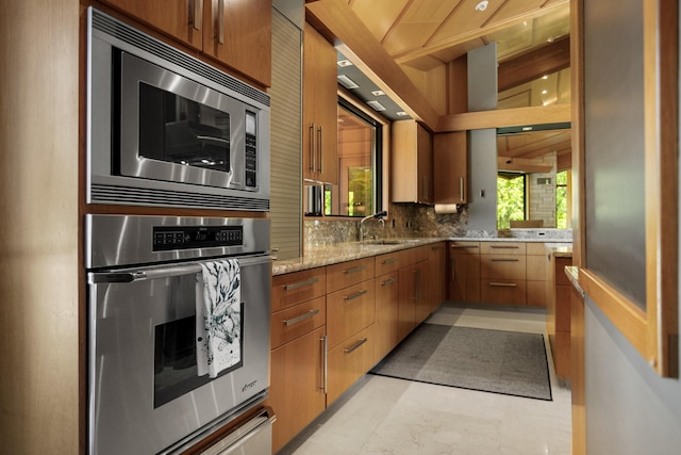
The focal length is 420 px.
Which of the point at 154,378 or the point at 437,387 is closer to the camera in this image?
the point at 154,378

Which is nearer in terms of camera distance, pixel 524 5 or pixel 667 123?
pixel 667 123

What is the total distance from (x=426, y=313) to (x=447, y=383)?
157 cm

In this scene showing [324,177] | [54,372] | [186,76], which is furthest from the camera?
[324,177]

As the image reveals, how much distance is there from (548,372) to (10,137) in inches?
133

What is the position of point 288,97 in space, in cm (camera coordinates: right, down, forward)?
(-28, -71, 231)

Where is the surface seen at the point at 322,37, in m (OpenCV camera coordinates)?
(-0.11, -1.21, 2.67)

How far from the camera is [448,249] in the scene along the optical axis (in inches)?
214

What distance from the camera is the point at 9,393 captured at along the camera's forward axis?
1.12m

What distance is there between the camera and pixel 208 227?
1.36 m

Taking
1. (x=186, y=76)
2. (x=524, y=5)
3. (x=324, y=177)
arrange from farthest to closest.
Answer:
(x=524, y=5)
(x=324, y=177)
(x=186, y=76)

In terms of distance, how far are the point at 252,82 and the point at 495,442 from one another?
2.02 meters

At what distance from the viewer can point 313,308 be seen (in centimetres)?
208

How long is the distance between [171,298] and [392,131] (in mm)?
4324

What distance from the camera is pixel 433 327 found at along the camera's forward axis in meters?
4.41

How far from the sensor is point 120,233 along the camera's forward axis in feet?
3.51

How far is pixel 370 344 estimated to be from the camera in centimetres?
286

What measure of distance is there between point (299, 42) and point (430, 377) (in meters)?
2.36

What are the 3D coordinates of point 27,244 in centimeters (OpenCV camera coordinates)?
(-80, 4, 107)

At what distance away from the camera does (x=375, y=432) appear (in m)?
2.19

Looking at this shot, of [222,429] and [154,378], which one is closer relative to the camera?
[154,378]

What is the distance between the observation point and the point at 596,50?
3.48 feet

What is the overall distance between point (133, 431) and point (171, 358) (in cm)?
20
